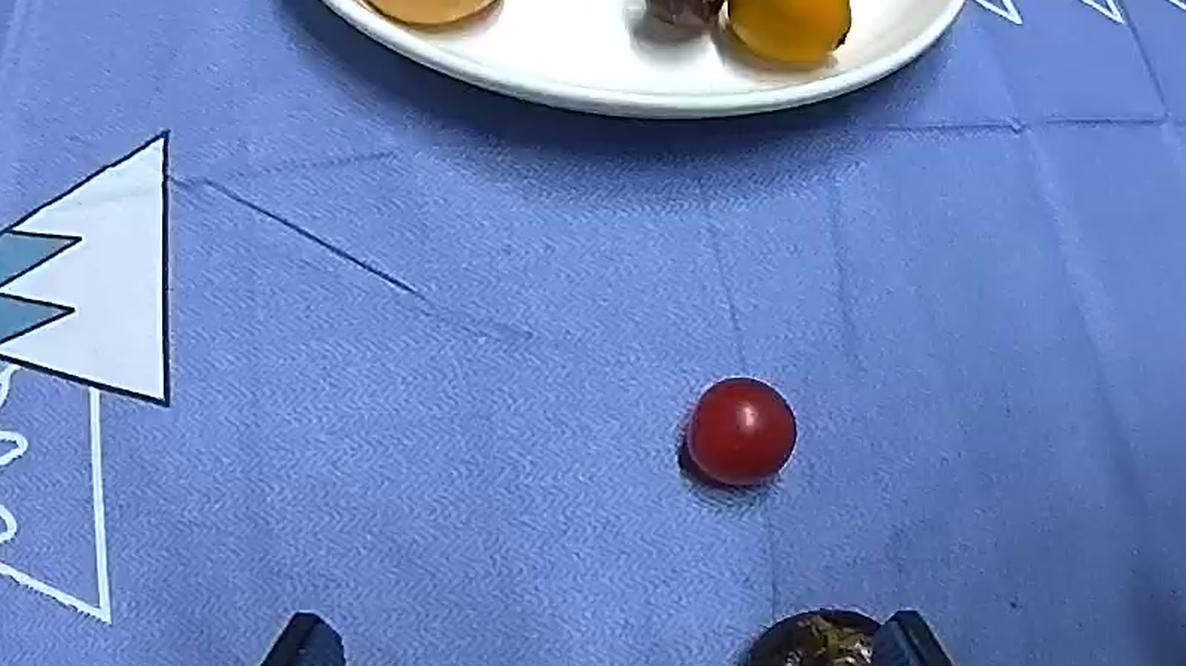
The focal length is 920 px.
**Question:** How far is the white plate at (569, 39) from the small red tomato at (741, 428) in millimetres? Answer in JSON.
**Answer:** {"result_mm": 139}

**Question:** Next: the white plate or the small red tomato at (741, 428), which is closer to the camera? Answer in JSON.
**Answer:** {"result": "small red tomato"}

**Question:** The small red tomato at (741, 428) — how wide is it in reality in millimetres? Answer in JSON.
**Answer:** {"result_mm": 27}

